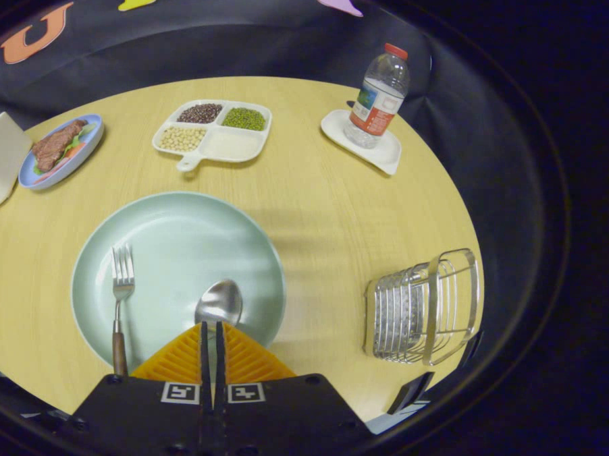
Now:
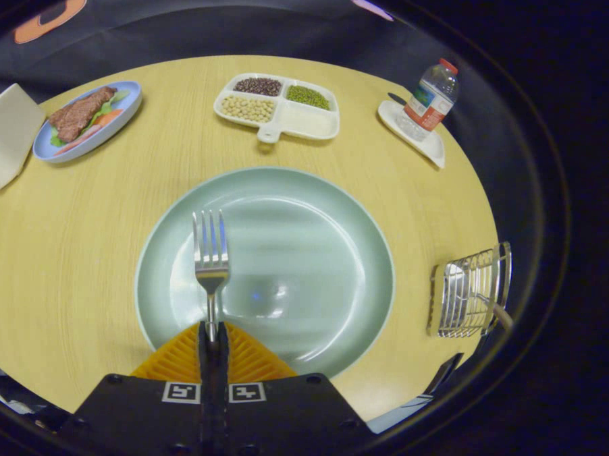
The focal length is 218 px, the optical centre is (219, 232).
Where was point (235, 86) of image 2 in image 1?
[179, 116]
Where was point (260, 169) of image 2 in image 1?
[168, 194]
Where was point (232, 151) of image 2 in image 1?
[162, 179]
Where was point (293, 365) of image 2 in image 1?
hidden
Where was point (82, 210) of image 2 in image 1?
[51, 229]
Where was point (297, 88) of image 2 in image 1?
[236, 111]
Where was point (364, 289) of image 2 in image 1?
[261, 302]
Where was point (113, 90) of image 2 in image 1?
[83, 123]
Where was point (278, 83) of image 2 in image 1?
[219, 108]
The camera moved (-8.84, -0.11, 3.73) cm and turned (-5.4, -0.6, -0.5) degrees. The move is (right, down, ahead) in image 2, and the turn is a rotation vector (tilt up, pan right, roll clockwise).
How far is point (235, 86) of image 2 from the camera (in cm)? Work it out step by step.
Match in image 1: (179, 116)
Lens distortion: too large to triangulate
Depth by eye ≈ 26.7 cm
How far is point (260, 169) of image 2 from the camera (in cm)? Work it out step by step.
Match in image 1: (168, 194)
Lens distortion: too large to triangulate
Depth by eye ≈ 18.0 cm
